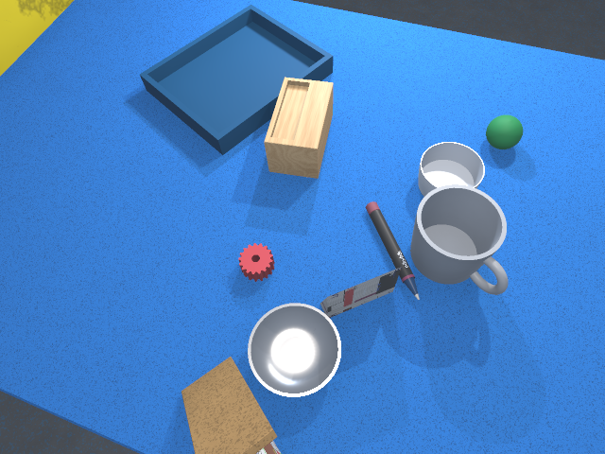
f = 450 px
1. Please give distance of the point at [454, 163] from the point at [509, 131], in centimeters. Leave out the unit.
7.3
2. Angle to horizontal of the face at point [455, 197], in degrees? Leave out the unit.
86
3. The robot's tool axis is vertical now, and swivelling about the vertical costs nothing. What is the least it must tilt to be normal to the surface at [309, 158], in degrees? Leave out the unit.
90
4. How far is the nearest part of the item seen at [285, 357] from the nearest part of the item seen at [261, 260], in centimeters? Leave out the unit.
4.5
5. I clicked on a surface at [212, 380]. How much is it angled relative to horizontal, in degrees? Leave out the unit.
50
